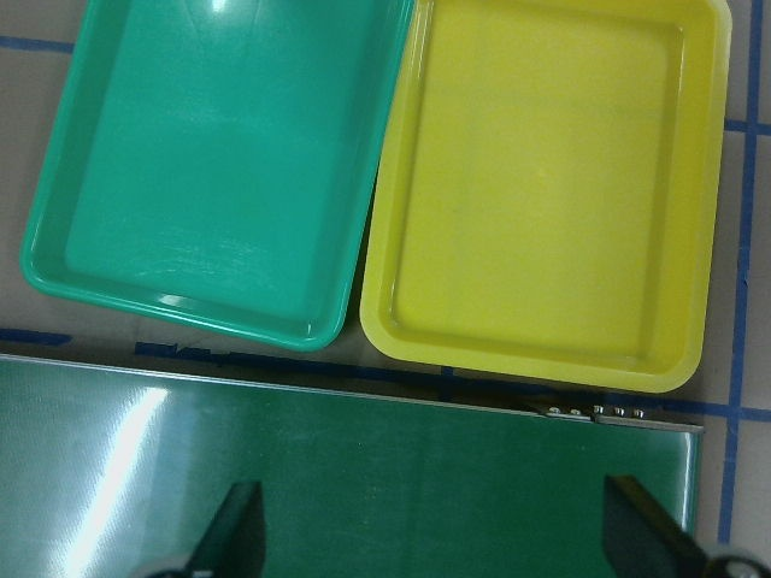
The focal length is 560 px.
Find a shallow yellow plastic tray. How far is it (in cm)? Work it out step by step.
Position in the image: (547, 193)
Edge pixels: (381, 164), (715, 199)
Apparent span = √((715 - 381)² + (199 - 164)²) = 336 px
Real span ≈ 25.8 cm
Depth = focal length × real span / apparent span = 560 × 25.8 / 336 = 43.0 cm
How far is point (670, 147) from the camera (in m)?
0.458
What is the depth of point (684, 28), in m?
0.461
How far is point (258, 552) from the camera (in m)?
0.140
